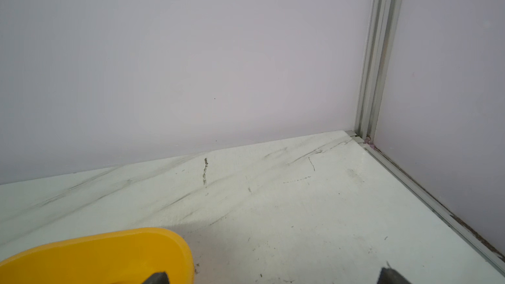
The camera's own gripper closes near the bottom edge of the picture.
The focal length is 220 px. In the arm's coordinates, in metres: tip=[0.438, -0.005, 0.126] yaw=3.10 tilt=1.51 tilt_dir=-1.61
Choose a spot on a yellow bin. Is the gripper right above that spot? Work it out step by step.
Yellow bin: pixel (63, 264)
Where the gripper would land: below the image
Error right in the image: about -0.167 m
Error up in the image: about 0.056 m
Image right, in the arm's axes = (cos(yaw), sin(yaw)) = (cos(3.10), sin(3.10)) = (-0.999, 0.042)
Image up, in the arm's axes = (-sin(yaw), cos(yaw)) = (-0.042, -0.999)
Move = error right * image right + error up * image up = -0.167 * (-0.999, 0.042) + 0.056 * (-0.042, -0.999) = (0.164, -0.063) m
Target = tip + move = (0.438, -0.005) + (0.164, -0.063) = (0.602, -0.068) m
Distance to move = sqrt(0.164^2 + (-0.063)^2) = 0.176 m
Lined up (within 0.02 m)? 0.176 >= 0.02, so no
